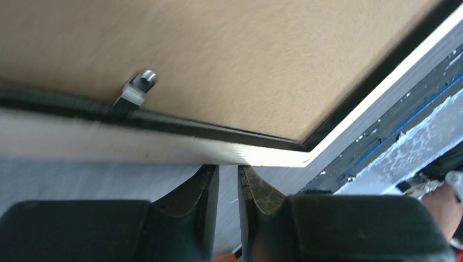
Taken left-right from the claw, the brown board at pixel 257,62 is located 0.015 m right.
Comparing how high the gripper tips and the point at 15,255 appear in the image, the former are higher.
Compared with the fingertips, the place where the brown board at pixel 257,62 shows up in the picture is higher.
